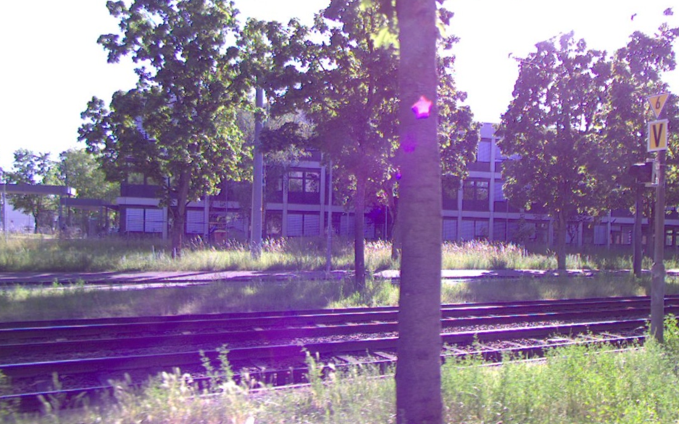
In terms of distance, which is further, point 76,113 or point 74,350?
point 76,113

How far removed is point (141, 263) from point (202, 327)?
14.9 m

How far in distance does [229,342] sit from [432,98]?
6.56 m

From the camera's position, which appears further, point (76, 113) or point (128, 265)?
point (76, 113)

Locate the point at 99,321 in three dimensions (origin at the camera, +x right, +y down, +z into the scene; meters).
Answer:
(-4.12, 1.81, 10.48)

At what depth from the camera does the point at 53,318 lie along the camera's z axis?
1087 cm

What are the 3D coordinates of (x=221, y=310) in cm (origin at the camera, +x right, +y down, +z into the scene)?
(-239, 193, 1239)

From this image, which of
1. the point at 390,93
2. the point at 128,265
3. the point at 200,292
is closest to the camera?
the point at 390,93

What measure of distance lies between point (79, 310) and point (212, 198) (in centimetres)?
4506

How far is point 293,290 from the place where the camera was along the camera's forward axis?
48.3ft

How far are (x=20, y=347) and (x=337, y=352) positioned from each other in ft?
14.7

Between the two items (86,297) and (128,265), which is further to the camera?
(128,265)

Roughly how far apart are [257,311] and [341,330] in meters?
2.28

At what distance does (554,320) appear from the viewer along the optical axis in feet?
38.3

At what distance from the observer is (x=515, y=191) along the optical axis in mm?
40787

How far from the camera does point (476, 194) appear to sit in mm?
63892

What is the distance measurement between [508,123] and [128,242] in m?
25.2

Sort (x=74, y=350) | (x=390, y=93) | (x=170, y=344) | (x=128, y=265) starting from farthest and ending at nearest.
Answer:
(x=128, y=265), (x=170, y=344), (x=74, y=350), (x=390, y=93)

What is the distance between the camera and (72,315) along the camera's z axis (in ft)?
36.2

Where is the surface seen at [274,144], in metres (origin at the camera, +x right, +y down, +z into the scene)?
(-1.66, -1.69, 15.95)

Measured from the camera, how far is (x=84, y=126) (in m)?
27.4

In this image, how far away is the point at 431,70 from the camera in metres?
3.68

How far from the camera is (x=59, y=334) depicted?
10003mm
